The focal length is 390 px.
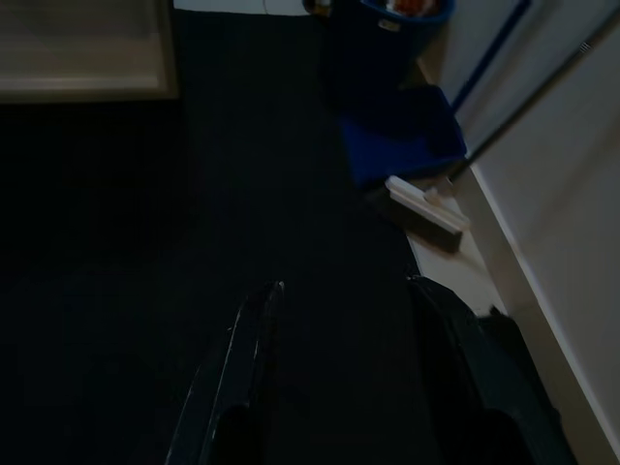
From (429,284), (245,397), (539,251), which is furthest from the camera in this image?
(539,251)

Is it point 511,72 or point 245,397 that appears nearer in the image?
point 245,397

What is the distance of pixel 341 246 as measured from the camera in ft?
3.063

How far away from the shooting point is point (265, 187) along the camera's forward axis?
967 millimetres

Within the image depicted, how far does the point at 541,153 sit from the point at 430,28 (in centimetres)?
40.3

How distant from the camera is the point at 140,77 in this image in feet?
3.008

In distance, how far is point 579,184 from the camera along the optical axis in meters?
0.755

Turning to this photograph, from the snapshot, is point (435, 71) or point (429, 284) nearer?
point (429, 284)

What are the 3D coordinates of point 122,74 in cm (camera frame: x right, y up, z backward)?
(-42.8, 35.1, -89.8)

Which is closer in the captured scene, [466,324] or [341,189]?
[466,324]

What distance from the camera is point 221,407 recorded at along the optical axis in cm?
6.5

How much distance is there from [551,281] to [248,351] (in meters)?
0.924

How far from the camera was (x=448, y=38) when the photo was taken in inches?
42.09

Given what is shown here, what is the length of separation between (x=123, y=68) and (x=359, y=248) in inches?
26.74

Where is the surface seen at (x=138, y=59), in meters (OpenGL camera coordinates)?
(-0.383, 0.374, -0.876)

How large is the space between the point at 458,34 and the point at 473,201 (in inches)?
17.42

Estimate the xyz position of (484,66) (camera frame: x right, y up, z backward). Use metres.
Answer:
(0.409, 0.377, -0.918)

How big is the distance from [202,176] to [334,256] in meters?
0.367

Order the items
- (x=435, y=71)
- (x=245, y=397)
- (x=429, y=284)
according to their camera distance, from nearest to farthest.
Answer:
(x=245, y=397), (x=429, y=284), (x=435, y=71)

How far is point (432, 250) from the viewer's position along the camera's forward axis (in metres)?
0.986

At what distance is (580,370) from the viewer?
770 millimetres

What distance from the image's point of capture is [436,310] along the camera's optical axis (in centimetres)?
8.7

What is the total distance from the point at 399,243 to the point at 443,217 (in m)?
0.121
